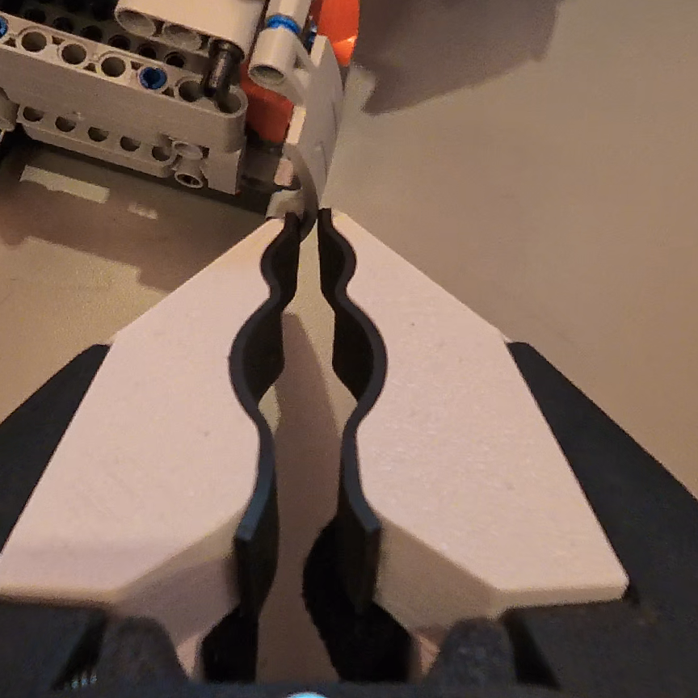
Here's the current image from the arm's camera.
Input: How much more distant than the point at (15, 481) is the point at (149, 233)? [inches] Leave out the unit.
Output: 4.6
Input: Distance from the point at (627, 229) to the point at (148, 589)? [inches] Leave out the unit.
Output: 8.3
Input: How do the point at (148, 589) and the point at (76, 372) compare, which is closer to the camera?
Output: point at (148, 589)
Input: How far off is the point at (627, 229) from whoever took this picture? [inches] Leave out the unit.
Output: 9.0
